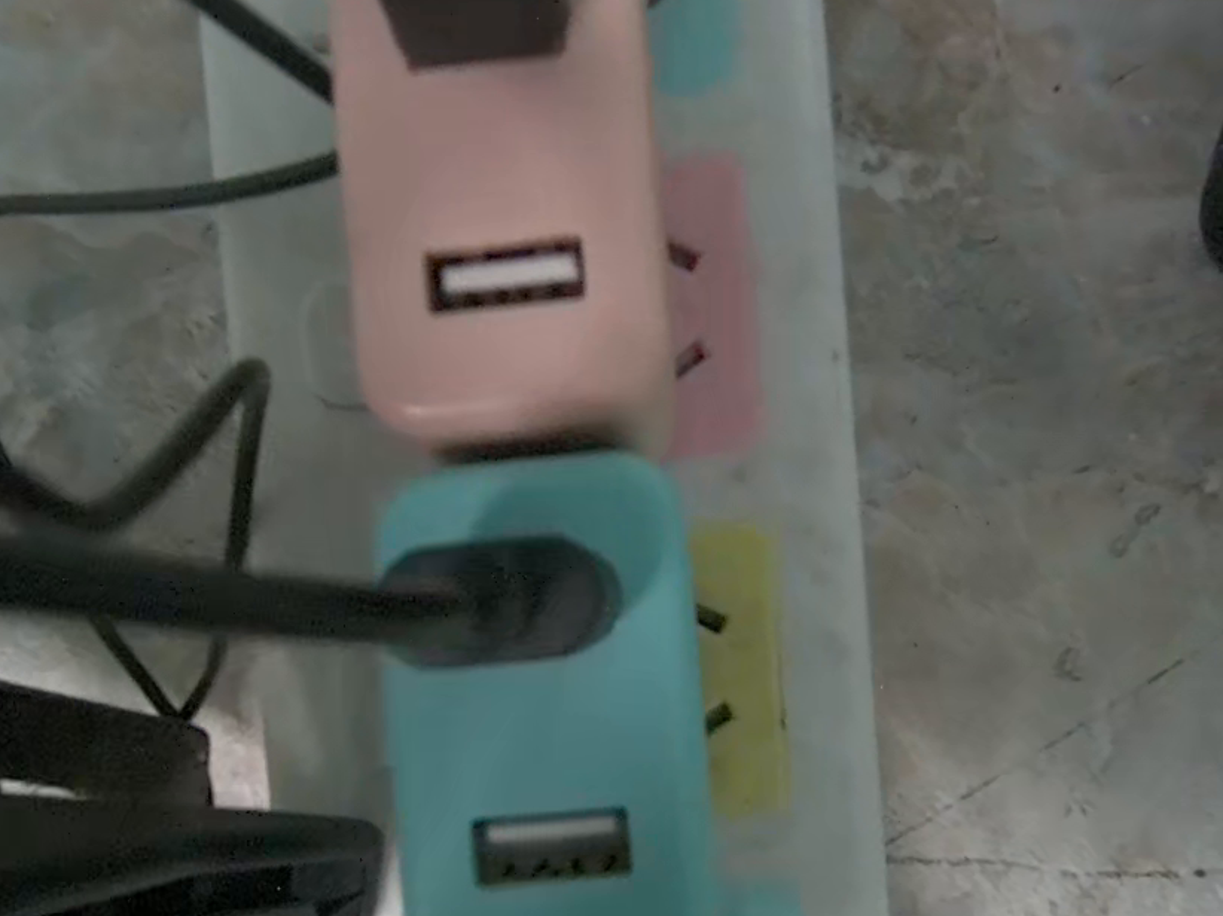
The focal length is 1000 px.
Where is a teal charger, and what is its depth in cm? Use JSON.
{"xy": [557, 858], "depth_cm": 7.9}
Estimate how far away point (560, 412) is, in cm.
7.9
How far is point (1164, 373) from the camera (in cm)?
15.2
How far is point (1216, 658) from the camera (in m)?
0.153
